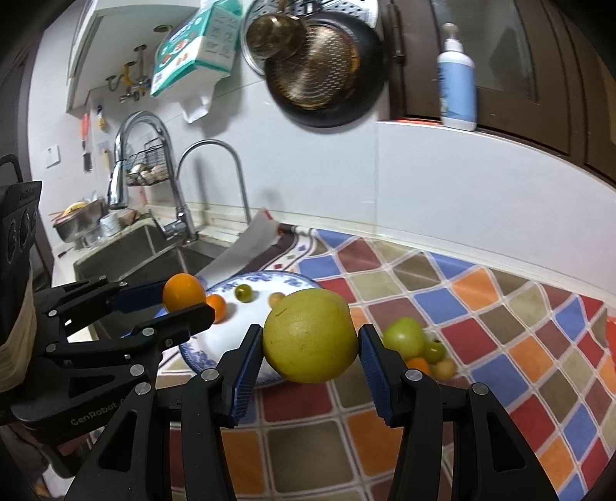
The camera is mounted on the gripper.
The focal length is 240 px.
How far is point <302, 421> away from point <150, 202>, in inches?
43.9

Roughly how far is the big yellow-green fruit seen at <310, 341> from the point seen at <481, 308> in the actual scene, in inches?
12.8

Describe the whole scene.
A black gripper holds a large yellow-green fruit over a counter covered in colorful tiles. Behind it are a blue-and-white plate, smaller orange and green fruits, and a metal sink with a curved faucet. Pans hang on the white wall, and a blue-and-white pump bottle stands on a ledge by a dark-framed window.

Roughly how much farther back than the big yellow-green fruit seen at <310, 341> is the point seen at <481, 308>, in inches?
7.6

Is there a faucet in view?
Yes, a curved metal faucet stands by the sink.

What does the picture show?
A gripper holding a round fruit above a colorful tiled kitchen counter beside a sink.

